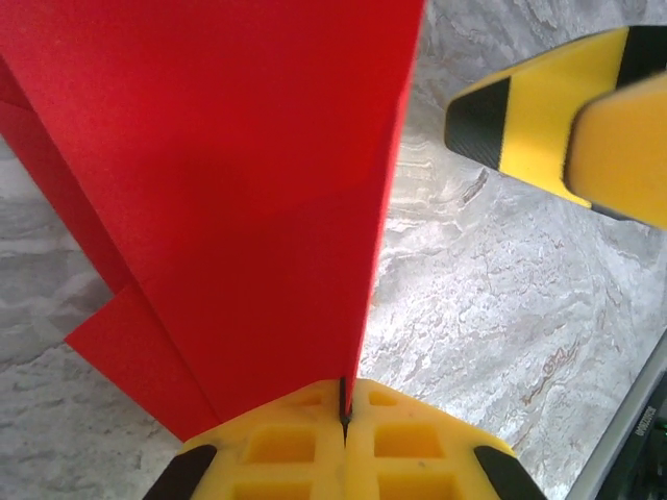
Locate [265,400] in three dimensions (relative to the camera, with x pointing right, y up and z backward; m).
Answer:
(-0.019, -0.039, -0.106)

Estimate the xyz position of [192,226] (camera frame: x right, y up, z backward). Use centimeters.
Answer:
(-3.4, 0.6, -9.5)

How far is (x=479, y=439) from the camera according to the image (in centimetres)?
6.4

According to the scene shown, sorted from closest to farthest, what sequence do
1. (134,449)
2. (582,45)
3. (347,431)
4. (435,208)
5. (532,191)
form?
(347,431)
(134,449)
(582,45)
(435,208)
(532,191)

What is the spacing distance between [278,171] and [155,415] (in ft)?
0.21

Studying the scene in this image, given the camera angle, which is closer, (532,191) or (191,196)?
(191,196)

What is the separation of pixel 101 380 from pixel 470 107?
125mm

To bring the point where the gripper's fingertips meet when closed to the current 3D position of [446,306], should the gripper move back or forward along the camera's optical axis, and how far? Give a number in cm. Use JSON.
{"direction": "forward", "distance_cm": 7.2}

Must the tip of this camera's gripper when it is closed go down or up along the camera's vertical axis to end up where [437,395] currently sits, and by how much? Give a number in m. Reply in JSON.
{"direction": "down", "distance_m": 0.022}

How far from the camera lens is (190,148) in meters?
0.09

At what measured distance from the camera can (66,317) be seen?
0.08 metres

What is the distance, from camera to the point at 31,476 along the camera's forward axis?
7.8 centimetres

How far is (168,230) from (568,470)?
0.27 meters

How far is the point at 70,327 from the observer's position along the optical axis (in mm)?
82

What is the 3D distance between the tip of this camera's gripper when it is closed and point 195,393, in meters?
0.04

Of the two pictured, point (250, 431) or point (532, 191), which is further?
point (532, 191)

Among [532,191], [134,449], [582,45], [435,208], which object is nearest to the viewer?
[134,449]

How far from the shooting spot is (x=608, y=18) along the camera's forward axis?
292 millimetres

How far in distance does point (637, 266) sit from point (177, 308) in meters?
0.38

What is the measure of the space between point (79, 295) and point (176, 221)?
2.5 cm

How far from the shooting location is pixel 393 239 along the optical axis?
145mm

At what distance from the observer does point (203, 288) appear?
97 millimetres

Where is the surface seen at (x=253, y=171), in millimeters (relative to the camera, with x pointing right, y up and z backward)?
(-20, 19, -98)

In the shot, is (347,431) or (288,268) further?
(288,268)

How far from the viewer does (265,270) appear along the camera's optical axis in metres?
0.10

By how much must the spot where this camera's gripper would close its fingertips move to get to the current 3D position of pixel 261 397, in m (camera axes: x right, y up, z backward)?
(-0.021, -0.003, -0.012)

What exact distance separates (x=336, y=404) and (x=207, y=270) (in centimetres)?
4.4
